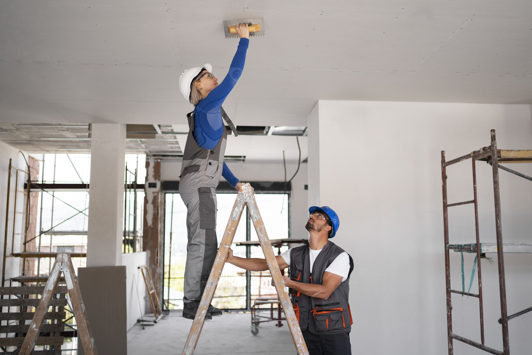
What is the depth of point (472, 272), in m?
3.584
